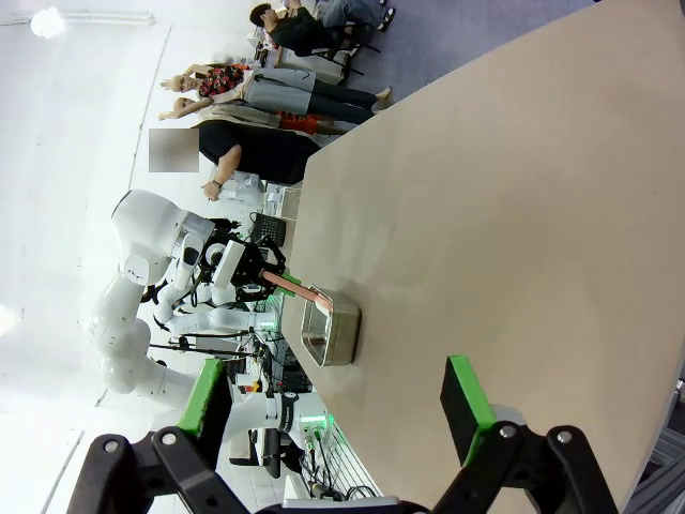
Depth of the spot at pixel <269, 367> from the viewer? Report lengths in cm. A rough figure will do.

about 229 centimetres

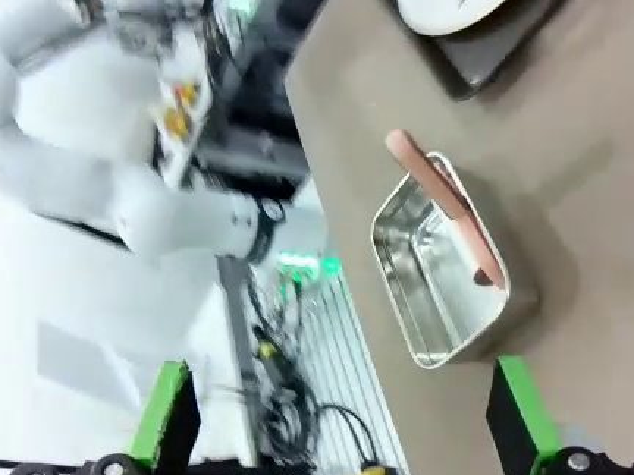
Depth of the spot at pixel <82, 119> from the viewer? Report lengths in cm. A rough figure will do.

about 338 centimetres

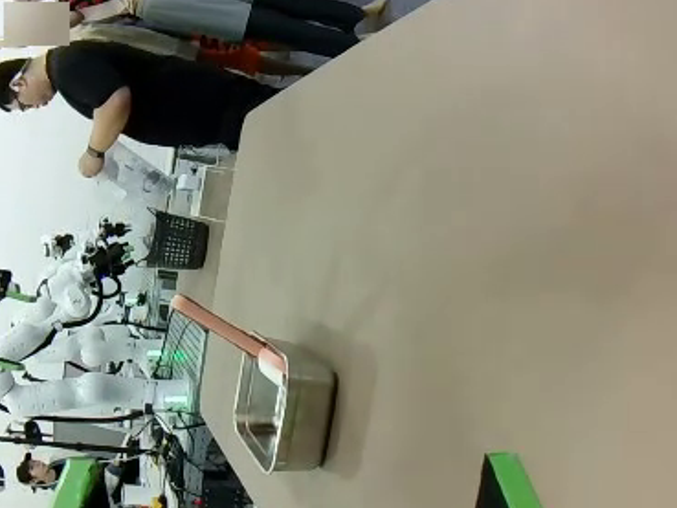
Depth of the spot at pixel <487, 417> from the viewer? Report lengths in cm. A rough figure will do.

about 42 centimetres

